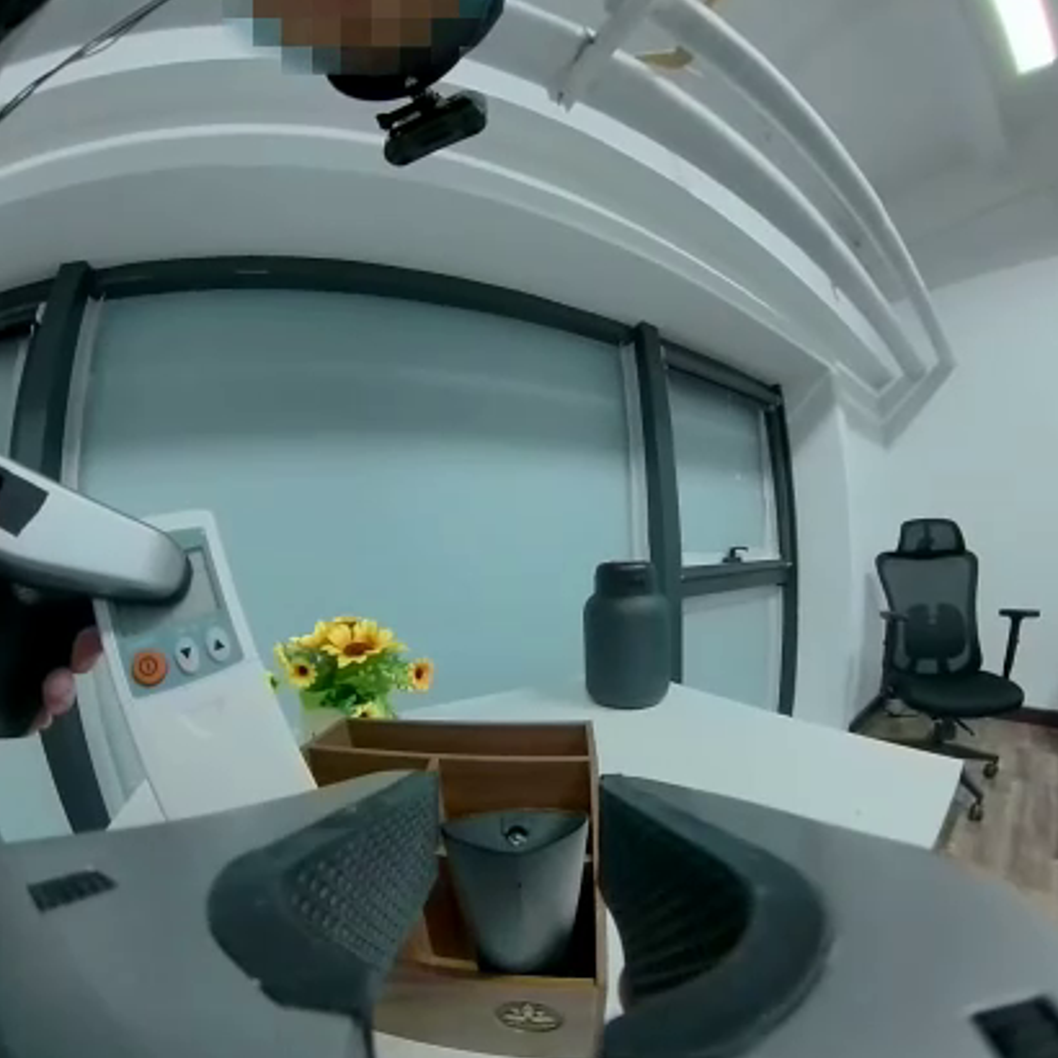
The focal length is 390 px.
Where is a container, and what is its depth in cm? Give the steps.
Location: (628, 615)
Edges: (584, 636), (669, 636)
Size in pixels = 669 - 584 = 85 px
Real size: about 12.6 cm
Depth = focal length * real size / size in pixels = 390 * 12.6 / 85 = 57.8 cm
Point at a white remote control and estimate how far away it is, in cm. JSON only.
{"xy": [215, 739], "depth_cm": 11.8}
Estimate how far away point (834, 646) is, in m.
1.45
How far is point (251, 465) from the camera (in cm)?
78.6
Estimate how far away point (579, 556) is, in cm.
117.6
